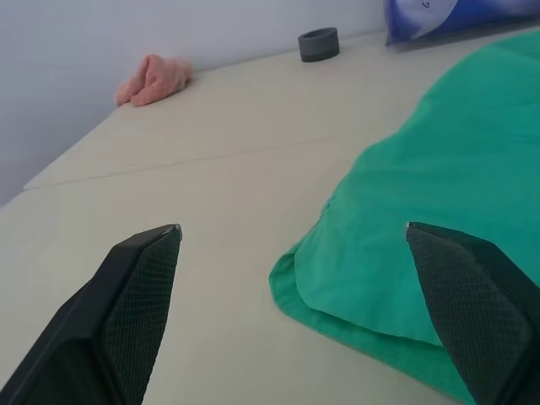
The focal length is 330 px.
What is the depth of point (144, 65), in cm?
56.2
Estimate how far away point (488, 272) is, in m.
0.066
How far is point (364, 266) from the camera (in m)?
0.157
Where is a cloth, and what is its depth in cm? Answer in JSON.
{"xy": [160, 78], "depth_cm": 55.3}
